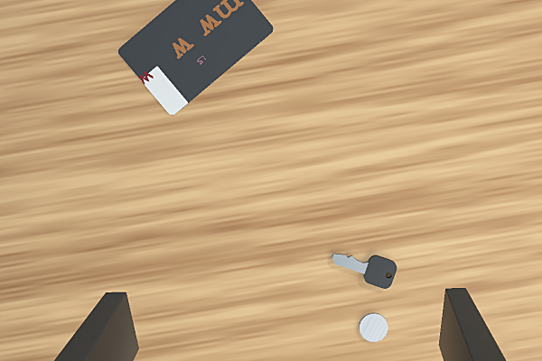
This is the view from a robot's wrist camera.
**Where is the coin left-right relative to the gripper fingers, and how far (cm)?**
4.2 centimeters to the right

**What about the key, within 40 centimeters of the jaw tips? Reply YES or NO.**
YES

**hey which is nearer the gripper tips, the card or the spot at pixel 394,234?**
the spot at pixel 394,234

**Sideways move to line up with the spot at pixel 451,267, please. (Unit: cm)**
9.3 centimeters to the right

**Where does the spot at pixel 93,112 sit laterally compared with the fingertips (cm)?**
13.6 centimeters to the left

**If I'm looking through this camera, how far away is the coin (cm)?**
29.7 centimeters

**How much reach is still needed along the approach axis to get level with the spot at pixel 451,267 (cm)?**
14.9 centimeters

